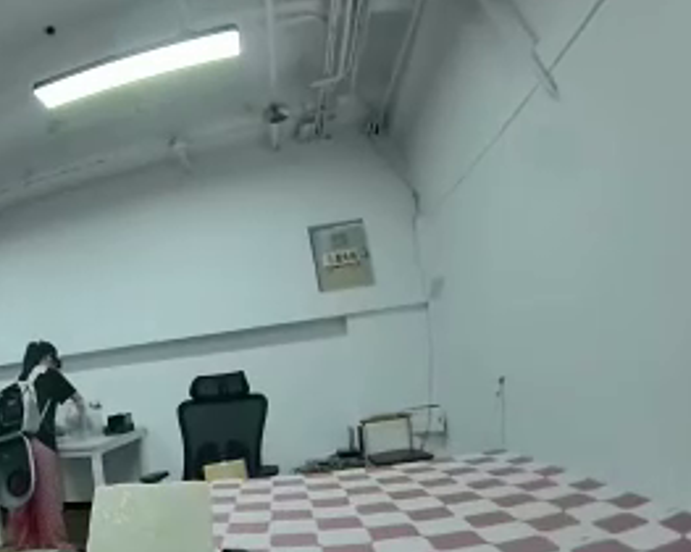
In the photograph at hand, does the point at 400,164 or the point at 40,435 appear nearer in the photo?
the point at 40,435

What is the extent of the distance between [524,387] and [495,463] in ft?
3.45

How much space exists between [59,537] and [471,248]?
2.66m

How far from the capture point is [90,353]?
92.92 inches

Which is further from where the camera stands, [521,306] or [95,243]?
[95,243]

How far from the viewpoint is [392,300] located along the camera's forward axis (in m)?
2.71

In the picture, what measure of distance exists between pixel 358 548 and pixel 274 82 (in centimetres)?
232.4

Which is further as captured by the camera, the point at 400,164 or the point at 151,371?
the point at 400,164

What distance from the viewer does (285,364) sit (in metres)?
2.57

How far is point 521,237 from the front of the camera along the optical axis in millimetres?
1878

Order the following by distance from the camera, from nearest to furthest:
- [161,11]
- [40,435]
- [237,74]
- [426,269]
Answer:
1. [40,435]
2. [161,11]
3. [237,74]
4. [426,269]

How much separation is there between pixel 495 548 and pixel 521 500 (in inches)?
7.72

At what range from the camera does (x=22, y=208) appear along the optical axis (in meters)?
2.40

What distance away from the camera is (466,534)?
1.893 ft

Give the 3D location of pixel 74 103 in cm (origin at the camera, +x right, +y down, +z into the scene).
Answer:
(-149.6, -114.2, 201.5)

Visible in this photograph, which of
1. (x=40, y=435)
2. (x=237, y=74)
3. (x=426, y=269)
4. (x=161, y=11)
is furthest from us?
(x=426, y=269)

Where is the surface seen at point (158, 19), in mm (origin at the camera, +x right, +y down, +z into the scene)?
(-824, -1390, 1841)

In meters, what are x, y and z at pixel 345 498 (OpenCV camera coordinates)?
(0.028, 0.466, 0.806)

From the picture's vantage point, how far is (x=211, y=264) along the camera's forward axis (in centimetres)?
257.6

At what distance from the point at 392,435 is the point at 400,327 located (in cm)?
68.6

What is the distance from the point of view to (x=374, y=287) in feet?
8.90

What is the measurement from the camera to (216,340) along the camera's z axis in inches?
99.62

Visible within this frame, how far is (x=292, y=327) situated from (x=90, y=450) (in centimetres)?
148.0
